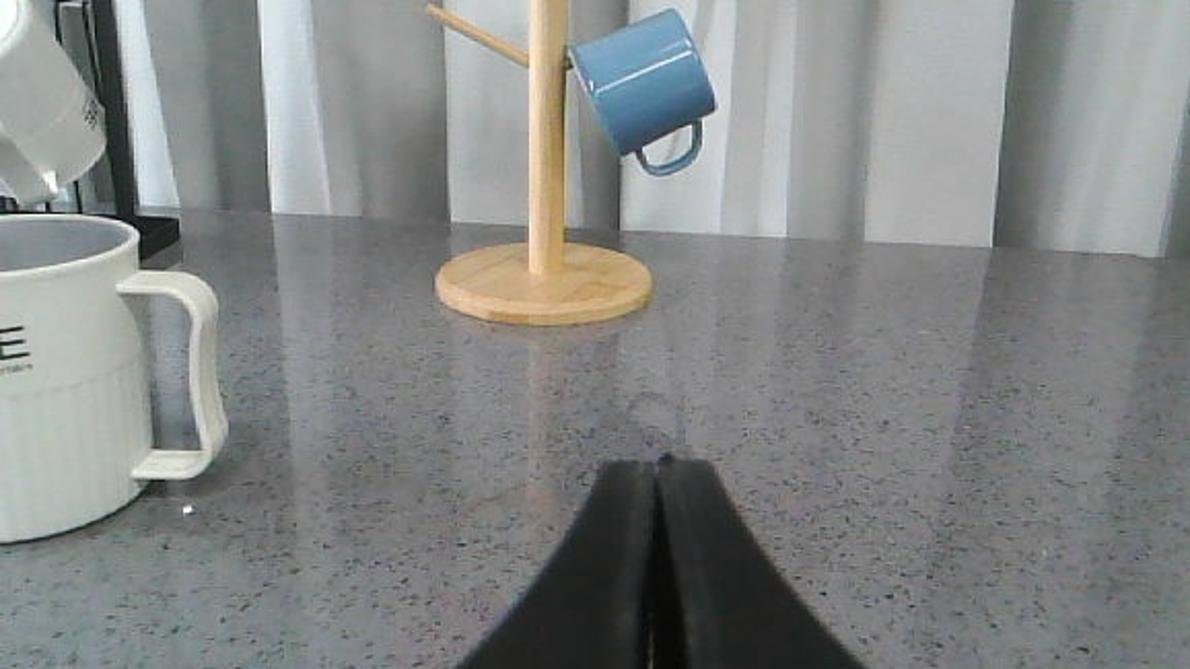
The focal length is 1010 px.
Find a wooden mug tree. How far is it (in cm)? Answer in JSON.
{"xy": [546, 280], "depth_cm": 61.4}
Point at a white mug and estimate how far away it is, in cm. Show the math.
Location: (79, 458)
Edge pixels: (114, 221), (114, 509)
Apparent size = 509 - 221 = 288 px
Physical size: about 10.5 cm
Distance = focal length * physical size / apparent size = 1010 * 10.5 / 288 = 36.8 cm
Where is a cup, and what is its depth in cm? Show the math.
Location: (643, 77)
Edge pixels: (600, 119), (707, 76)
Apparent size = sqrt((707 - 600)^2 + (119 - 76)^2) = 115 px
Physical size: about 6.7 cm
Distance = focal length * physical size / apparent size = 1010 * 6.7 / 115 = 58.8 cm
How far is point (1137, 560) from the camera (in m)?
0.37
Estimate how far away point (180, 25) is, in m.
0.75
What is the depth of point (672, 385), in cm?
50.1
